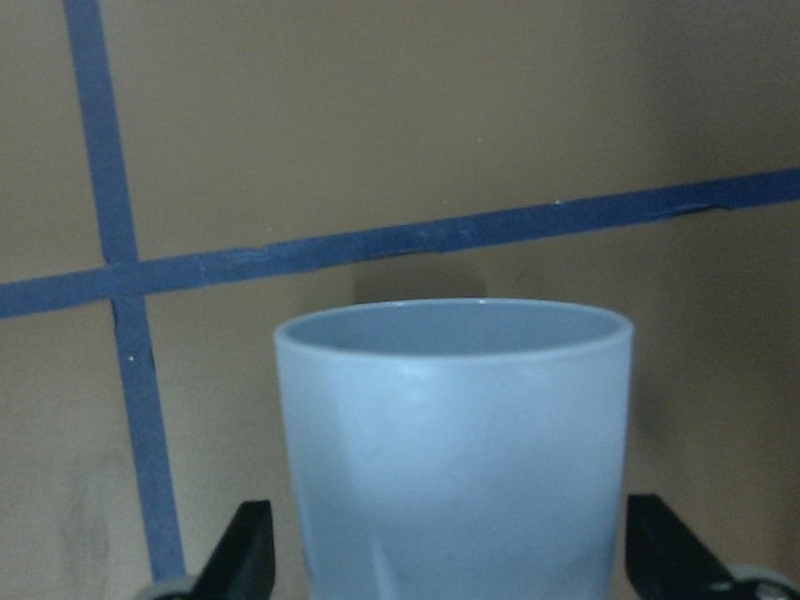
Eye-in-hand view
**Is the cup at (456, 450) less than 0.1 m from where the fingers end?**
yes

